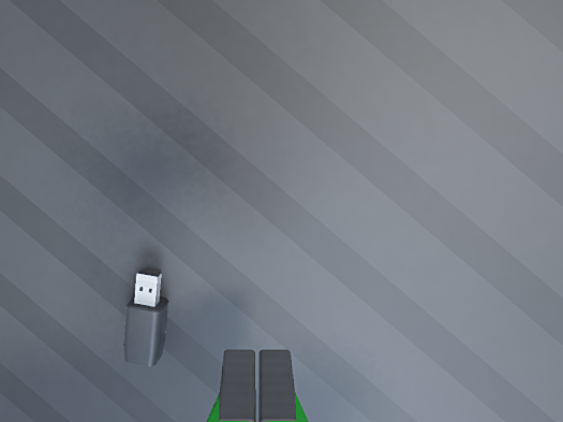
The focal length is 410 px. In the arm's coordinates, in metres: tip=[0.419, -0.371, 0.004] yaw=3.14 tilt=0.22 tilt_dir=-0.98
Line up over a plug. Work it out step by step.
Plug: pixel (146, 320)
Where the gripper would land: (273, 298)
Gap right in the picture: about -0.046 m
Gap up in the picture: about -0.005 m
Picture right, in the arm's axes = (cos(yaw), sin(yaw)) = (cos(3.14), sin(3.14)) = (-1.000, 0.002)
Picture up, in the arm's axes = (-sin(yaw), cos(yaw)) = (-0.002, -1.000)
Move = gap right * picture right + gap up * picture up = -0.046 * (-1.000, 0.002) + (-0.005) * (-0.002, -1.000) = (0.046, 0.005) m
Target = tip + move = (0.419, -0.371) + (0.046, 0.005) = (0.465, -0.366) m
Length of the move = sqrt(0.046^2 + 0.005^2) = 0.046 m
Lined up before the move (within 0.02 m)? 0.046 >= 0.02, so no
